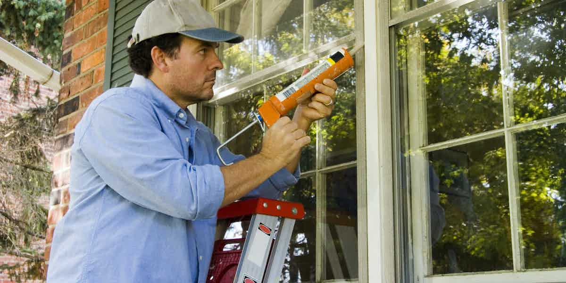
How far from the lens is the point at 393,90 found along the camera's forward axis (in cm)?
229

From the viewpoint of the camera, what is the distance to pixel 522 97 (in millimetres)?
2033

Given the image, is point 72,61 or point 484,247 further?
point 72,61

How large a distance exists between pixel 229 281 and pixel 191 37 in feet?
2.67

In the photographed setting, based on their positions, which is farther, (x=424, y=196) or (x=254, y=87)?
(x=254, y=87)

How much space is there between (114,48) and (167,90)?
1435 mm

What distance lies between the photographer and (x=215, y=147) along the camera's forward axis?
94.4 inches

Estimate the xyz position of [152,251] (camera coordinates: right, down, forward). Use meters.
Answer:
(-0.37, 0.31, 1.83)

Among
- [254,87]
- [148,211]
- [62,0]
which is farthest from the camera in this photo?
[62,0]

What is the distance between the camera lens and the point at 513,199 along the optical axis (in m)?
1.98

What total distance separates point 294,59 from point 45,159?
9140 millimetres

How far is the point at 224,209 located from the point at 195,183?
0.39 m

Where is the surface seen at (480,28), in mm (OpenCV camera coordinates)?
(667, -384, 2189)

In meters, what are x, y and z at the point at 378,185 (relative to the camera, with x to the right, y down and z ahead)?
(0.32, 0.15, 2.19)

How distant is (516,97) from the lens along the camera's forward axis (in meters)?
2.05

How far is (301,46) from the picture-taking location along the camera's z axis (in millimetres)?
2791

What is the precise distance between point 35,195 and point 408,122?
9.74m

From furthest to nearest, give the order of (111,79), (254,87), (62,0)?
1. (62,0)
2. (111,79)
3. (254,87)

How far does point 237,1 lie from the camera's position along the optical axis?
3131mm

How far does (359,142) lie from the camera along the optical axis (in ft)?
7.52

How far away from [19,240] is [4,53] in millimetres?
6232

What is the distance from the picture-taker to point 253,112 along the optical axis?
293cm

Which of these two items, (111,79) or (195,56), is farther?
(111,79)
